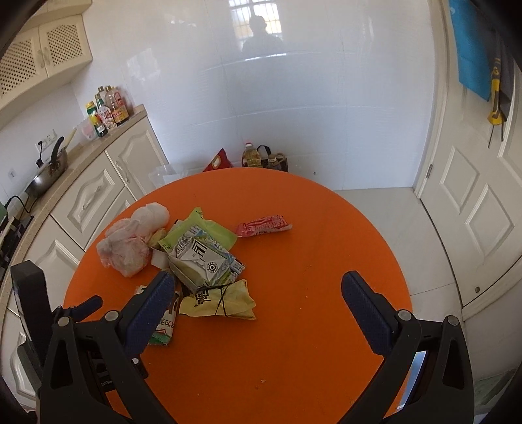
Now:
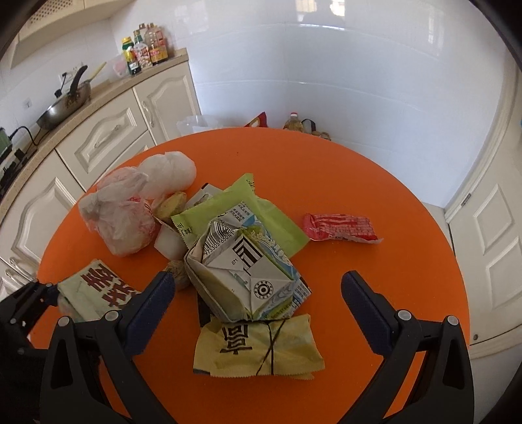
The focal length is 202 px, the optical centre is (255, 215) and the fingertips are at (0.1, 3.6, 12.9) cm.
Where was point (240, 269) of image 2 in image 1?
[198, 258]
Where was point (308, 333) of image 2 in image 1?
[244, 288]
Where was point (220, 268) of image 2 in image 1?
[187, 259]
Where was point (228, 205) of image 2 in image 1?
[187, 227]
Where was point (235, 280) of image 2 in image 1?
[196, 264]
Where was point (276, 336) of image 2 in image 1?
[224, 292]
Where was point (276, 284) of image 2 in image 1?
[218, 263]
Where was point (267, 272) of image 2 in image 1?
[213, 257]
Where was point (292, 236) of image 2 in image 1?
[227, 237]
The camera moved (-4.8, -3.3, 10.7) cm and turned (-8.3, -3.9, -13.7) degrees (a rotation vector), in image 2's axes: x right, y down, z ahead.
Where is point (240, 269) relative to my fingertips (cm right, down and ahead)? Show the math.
Match in image 1: (198, 258)
Lens distortion: small
Corrected for the turn = (198, 258) rotated by (8.3, 3.9, 13.7) degrees = (208, 215)
Shift in y = 215 - 269 = -54 px
Pixels from centre = 215 - 215 = 0 px
Depth = (focal length × move down - pixels from centre × move ahead) / shift = (202 × (-3.3) - 0 × 10.7) / (-54) = (-666.6 - 0) / (-54) = -666.6 / (-54) = 12.3 cm
Right of the camera ≈ -0.9 cm
Down from the camera ≈ 3.5 cm
From the fingertips = (right, down, depth) - fingertips = (-0.9, 3.5, 12.3) - (0.1, 3.6, 12.9) = (-1.0, -0.1, -0.6) cm
Between the fingers? yes
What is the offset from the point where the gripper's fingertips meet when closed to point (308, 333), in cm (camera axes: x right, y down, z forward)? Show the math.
Match in image 1: (244, 288)
Lens distortion: too large to triangulate
Depth ≈ 11.2 cm
Right of the camera ≈ 3.4 cm
Down from the camera ≈ 7.7 cm
From the fingertips = (right, down, depth) - fingertips = (3.4, 7.7, 11.2) - (0.1, 3.6, 12.9) = (3.3, 4.1, -1.7) cm
Between the fingers? no
